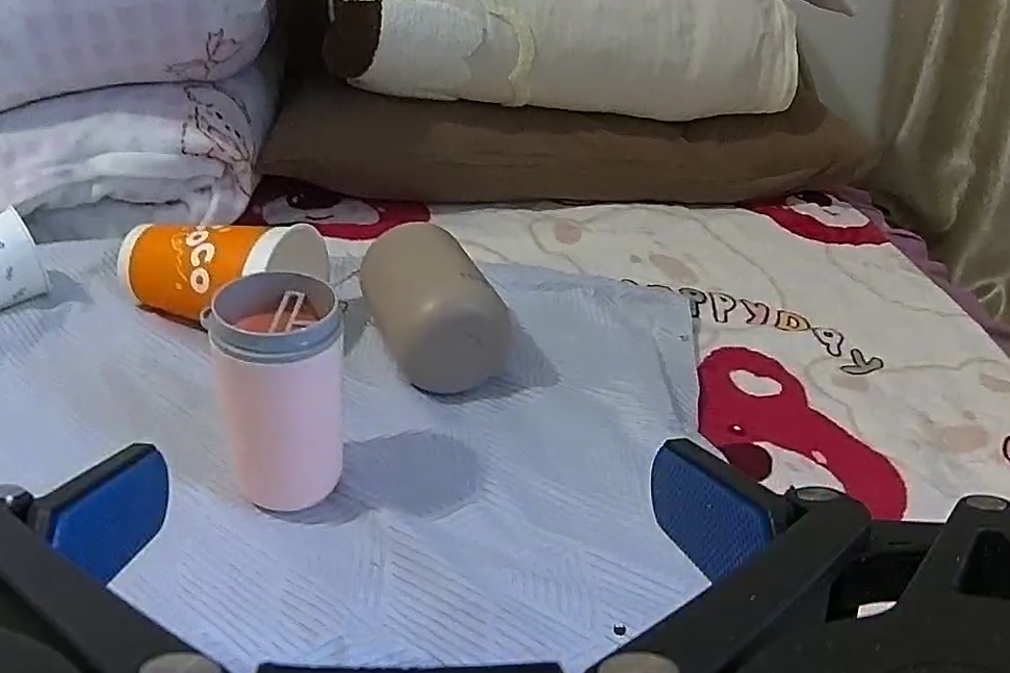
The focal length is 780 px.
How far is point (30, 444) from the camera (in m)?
0.414
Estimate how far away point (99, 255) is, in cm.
59.5
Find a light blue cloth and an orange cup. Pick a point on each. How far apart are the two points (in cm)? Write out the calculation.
Light blue cloth: pixel (491, 525), depth ≈ 38.1 cm
Orange cup: pixel (173, 267), depth ≈ 50.7 cm
Offset in the image plane ≈ 24.0 cm
Depth offset = 50.7 - 38.1 = 12.6 cm
Distance = √(offset in the image plane² + depth offset²) = √(24.0² + 12.6²) = 27.1 cm
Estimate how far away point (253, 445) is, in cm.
35.9
